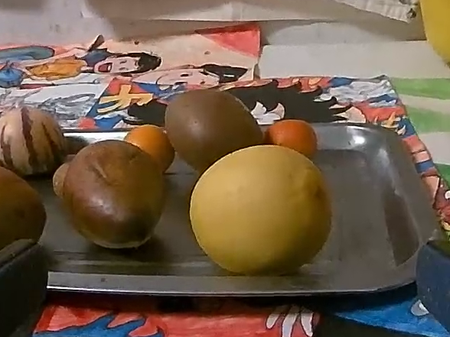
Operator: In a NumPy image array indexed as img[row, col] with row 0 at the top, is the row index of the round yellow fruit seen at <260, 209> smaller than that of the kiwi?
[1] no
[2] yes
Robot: [1]
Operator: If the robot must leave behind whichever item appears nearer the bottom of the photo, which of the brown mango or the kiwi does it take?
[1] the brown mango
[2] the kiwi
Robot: [2]
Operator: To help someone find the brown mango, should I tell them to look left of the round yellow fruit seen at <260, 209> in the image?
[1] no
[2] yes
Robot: [2]
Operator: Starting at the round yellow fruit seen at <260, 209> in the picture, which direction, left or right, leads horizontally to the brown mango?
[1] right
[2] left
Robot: [2]
